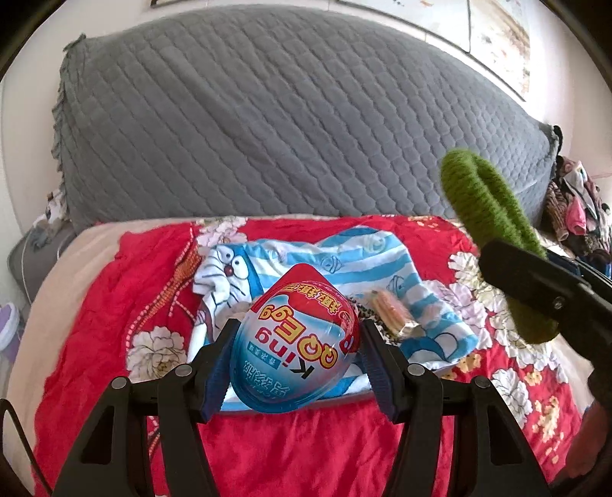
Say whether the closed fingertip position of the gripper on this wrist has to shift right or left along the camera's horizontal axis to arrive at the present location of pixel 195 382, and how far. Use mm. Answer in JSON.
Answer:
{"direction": "left", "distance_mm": 37}

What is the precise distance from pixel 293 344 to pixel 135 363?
0.26 metres

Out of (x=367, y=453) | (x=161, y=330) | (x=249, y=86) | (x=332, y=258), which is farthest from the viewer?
(x=249, y=86)

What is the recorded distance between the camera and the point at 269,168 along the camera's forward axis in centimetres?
50.9

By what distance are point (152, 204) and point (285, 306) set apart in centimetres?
55.6

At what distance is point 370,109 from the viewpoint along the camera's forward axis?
0.47 meters

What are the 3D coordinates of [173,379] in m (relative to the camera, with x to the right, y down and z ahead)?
(-0.046, 0.042, 0.068)

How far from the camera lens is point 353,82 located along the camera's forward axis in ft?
1.42

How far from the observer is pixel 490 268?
68 mm

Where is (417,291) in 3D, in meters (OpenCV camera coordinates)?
(0.160, 0.041, 0.301)

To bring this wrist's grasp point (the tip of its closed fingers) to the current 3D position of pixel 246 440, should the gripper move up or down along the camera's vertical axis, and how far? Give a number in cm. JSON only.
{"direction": "down", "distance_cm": 14.7}

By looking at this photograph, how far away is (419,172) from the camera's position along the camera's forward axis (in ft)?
1.90

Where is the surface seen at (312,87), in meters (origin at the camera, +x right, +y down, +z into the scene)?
(0.022, -0.396, 0.429)

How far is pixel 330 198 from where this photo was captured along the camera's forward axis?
569mm

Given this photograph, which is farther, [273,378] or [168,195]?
[168,195]

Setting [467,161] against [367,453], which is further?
[367,453]

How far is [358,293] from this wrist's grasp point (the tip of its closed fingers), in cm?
23.3

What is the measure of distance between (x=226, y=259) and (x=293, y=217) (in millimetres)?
265

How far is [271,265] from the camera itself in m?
0.36

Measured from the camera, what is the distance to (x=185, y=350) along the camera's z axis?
254mm

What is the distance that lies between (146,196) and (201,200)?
0.489 ft

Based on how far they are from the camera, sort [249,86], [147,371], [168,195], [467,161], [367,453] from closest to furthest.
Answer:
[467,161]
[367,453]
[147,371]
[249,86]
[168,195]

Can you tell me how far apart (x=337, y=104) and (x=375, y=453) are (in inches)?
24.77

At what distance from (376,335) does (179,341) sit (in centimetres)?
25.8

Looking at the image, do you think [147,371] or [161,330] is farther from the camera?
[161,330]

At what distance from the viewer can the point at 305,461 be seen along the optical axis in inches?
6.71

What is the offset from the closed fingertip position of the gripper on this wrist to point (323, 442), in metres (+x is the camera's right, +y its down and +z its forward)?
(0.021, 0.147, 0.057)
